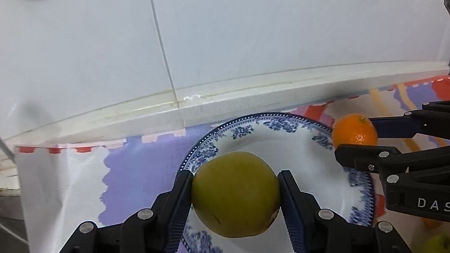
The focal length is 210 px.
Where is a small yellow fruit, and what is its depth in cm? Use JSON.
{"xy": [234, 192], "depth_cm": 9.2}
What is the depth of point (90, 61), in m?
0.194
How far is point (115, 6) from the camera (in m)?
0.163
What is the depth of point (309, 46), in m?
0.250
